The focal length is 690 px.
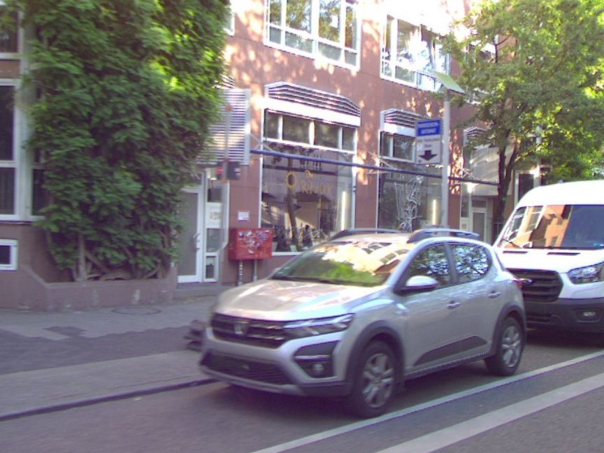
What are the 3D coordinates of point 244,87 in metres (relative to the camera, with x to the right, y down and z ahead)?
(-1.29, -2.92, 15.17)

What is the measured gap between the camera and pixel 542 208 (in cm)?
1229

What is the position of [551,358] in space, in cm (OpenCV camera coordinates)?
(304, 157, 889)

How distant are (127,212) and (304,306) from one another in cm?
724

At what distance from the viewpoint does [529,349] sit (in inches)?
373

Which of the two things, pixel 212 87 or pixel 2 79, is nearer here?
pixel 2 79

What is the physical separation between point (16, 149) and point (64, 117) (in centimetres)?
108

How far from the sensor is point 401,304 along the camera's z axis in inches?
245

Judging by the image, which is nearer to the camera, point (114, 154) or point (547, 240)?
point (547, 240)

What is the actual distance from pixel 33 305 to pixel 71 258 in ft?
3.43

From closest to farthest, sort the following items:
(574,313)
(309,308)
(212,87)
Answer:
(309,308)
(574,313)
(212,87)

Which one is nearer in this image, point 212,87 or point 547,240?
point 547,240

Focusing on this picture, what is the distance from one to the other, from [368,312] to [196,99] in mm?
8236

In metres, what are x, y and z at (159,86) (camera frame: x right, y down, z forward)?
(-2.53, -2.38, 12.07)

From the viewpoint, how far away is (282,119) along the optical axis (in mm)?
18139

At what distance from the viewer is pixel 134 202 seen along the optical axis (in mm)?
12553

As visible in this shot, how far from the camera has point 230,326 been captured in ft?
20.0

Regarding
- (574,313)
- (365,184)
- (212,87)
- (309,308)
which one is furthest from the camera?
(365,184)

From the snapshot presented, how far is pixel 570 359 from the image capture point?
8.79 m

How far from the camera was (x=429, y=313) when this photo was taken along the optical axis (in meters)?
6.57

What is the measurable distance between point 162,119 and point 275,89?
19.9 ft

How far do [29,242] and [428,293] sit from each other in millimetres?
7512

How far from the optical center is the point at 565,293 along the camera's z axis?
9.86 meters
